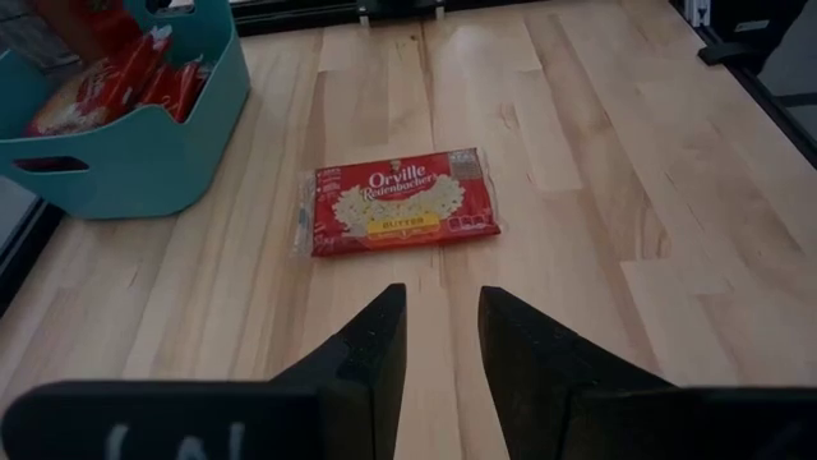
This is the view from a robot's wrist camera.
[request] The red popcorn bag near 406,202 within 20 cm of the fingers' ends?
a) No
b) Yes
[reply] a) No
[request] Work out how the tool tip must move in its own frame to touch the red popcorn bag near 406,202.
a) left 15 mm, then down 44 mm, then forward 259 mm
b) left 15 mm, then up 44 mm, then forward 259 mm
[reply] a) left 15 mm, then down 44 mm, then forward 259 mm
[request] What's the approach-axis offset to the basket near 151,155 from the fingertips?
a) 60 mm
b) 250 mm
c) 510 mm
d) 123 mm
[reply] b) 250 mm
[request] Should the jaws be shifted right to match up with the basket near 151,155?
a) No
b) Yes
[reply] a) No
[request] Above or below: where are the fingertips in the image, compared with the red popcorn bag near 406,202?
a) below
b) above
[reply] a) below
